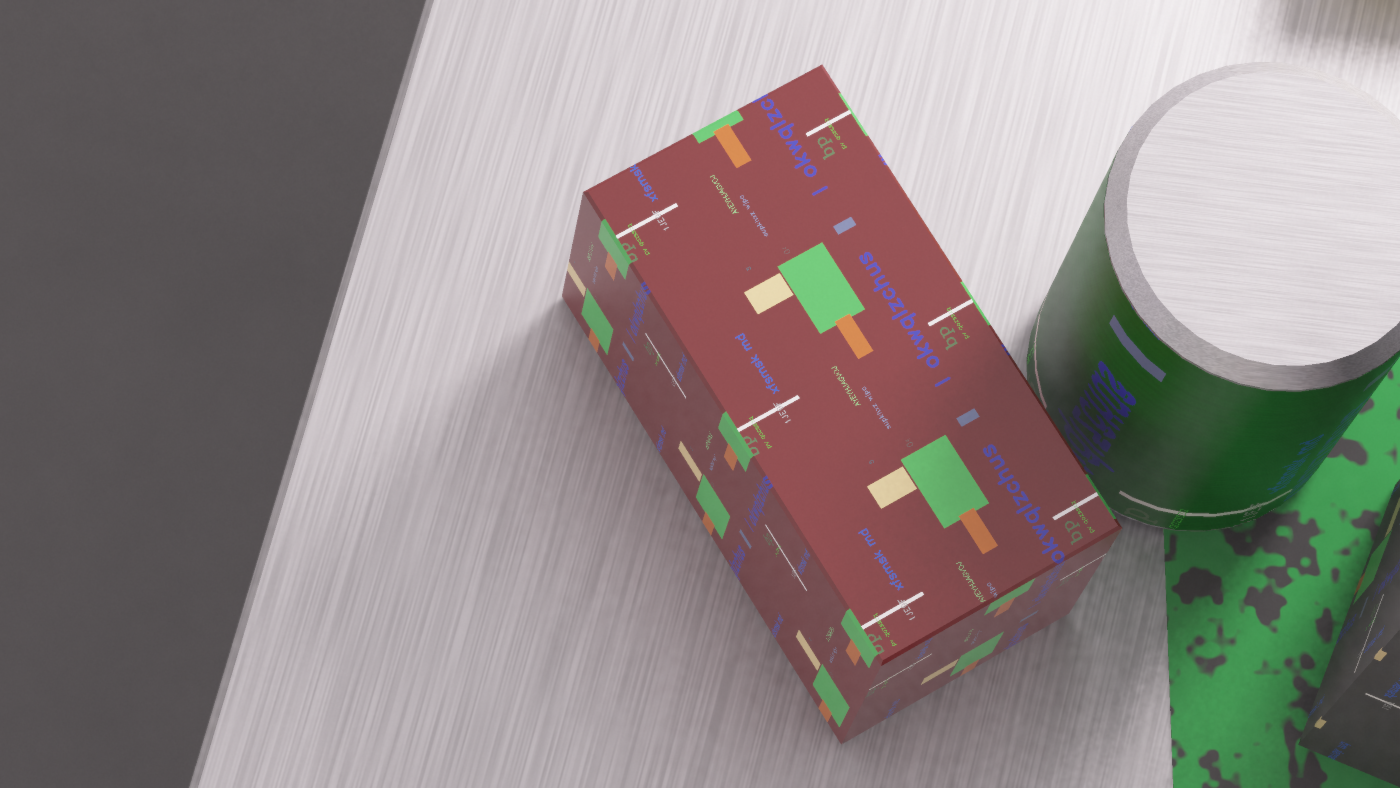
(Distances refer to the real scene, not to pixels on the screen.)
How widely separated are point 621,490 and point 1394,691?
0.183 metres

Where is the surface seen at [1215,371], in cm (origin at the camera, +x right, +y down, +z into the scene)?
(10.7, -0.5, 97.6)

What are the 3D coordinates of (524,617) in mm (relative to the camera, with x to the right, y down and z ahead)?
(-40, 50, 1056)

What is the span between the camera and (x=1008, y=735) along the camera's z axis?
1058 millimetres

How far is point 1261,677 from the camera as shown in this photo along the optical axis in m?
1.068

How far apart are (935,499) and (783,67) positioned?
14.7 cm

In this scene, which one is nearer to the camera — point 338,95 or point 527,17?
point 527,17

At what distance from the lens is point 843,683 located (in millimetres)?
1024

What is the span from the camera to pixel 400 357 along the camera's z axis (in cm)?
107.3

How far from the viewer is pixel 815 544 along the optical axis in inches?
39.20

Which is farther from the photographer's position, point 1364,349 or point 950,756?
point 950,756

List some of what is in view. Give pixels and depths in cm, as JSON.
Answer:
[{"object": "box", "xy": [833, 402], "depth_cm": 100.6}]

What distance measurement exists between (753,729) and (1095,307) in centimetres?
12.9

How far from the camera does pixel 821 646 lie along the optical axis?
1.025 m

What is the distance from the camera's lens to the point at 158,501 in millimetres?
1862

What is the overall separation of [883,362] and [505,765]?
4.99 inches

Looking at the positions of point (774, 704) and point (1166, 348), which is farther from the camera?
point (774, 704)

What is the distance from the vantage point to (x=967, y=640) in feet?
3.353
